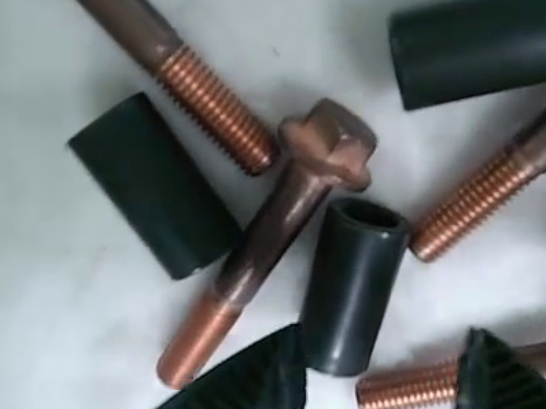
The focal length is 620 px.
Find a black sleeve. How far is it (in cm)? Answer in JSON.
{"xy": [351, 286], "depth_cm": 12.7}
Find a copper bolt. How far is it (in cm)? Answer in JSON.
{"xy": [545, 360], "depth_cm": 13.6}
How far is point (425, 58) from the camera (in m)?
0.107
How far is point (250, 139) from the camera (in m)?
0.122
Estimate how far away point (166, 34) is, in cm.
11.4
